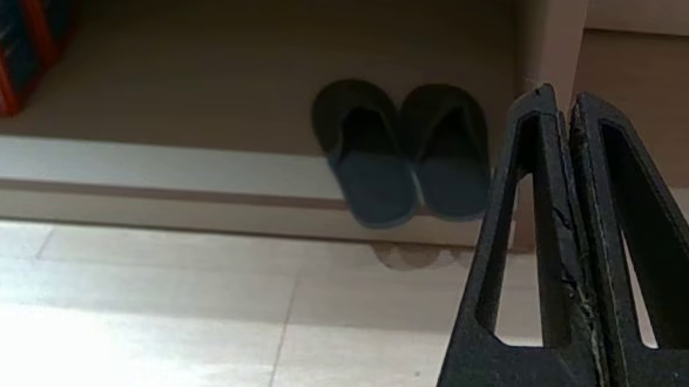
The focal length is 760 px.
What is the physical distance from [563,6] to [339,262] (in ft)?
1.426

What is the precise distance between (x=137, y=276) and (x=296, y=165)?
22.3 centimetres

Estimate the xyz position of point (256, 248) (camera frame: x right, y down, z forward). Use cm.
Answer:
(-10.3, 6.5, 99.7)

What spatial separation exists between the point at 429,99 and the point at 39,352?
21.14 inches

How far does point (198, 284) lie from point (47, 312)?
0.160 meters

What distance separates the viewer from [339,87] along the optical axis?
3.524ft

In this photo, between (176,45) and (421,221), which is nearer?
(421,221)

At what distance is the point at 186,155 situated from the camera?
1.012m

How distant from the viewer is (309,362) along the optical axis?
87.6 centimetres

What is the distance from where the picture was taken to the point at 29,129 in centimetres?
105.8

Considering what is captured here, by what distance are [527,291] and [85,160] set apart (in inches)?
22.17

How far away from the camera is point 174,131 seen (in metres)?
1.041

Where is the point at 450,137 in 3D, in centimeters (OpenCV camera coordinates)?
(13.5, -7.2, 96.2)

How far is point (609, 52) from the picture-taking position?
1.241 metres

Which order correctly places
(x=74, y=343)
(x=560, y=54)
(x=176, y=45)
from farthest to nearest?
(x=176, y=45) → (x=74, y=343) → (x=560, y=54)

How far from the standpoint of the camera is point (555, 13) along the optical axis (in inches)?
28.00

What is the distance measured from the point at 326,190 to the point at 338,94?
0.536 feet

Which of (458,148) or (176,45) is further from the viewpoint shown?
(176,45)

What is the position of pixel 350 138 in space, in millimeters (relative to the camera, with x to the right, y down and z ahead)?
(11, -71, 977)

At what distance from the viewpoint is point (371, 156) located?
37.79 inches

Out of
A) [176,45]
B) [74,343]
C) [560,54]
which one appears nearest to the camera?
[560,54]

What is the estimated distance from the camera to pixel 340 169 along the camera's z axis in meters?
0.959

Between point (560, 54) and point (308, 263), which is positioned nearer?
point (560, 54)
